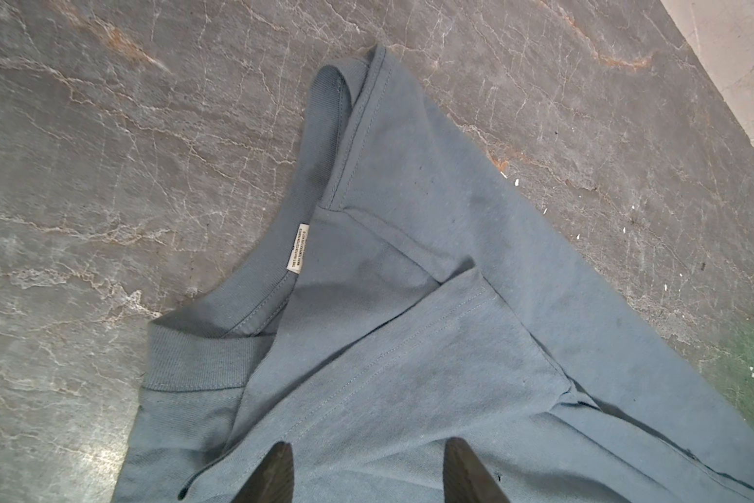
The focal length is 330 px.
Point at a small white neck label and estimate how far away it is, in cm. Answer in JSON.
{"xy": [298, 247], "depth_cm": 19.0}
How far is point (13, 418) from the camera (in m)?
0.146
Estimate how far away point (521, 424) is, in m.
0.235
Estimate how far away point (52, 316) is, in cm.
15.2
